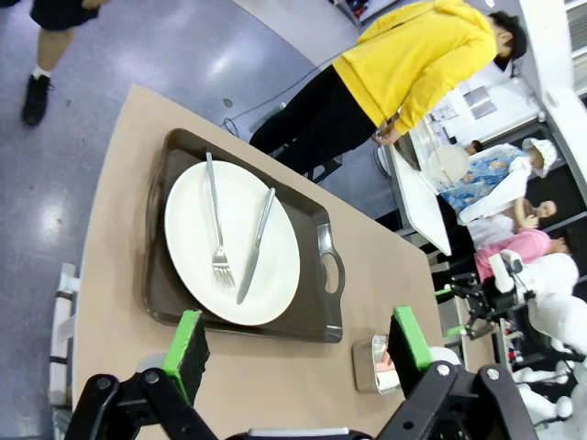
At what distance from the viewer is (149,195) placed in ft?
1.351

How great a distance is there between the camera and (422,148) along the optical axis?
1860 mm

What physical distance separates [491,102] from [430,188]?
2703mm

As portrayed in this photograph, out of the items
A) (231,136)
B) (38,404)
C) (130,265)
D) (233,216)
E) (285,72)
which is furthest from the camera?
(285,72)

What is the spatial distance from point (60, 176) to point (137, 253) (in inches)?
36.44

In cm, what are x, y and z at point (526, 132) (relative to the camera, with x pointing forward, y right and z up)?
(320.6, 282.1, 111.4)

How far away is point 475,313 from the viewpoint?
1.944 feet

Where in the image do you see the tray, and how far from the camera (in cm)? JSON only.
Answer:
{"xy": [307, 214], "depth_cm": 68.3}

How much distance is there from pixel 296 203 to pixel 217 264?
0.823ft

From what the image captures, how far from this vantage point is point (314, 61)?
3.295m

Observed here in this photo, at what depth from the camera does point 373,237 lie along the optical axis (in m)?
0.910

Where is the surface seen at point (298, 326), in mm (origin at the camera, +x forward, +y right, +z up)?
(548, 10, -173)

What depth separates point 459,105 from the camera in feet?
11.937

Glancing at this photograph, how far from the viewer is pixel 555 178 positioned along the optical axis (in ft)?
9.657

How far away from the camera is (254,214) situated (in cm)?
53.8

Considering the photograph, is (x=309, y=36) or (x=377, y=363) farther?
(x=309, y=36)

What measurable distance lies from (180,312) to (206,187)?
18.6 centimetres

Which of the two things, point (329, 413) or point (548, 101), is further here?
point (548, 101)
